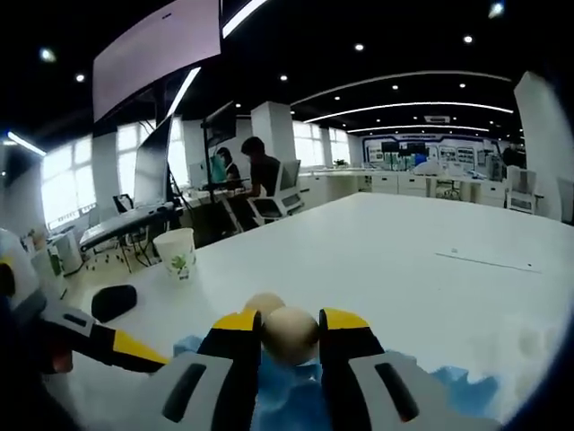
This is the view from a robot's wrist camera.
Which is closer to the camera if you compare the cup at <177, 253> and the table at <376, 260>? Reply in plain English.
the cup
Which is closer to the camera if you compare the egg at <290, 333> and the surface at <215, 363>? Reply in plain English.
the surface at <215, 363>
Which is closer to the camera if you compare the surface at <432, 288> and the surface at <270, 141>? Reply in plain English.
the surface at <432, 288>
